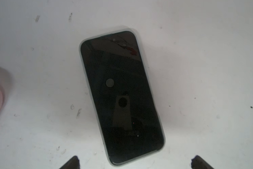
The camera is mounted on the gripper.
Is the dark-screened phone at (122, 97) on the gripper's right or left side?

Left

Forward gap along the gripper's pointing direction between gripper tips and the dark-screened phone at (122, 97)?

About 62 mm

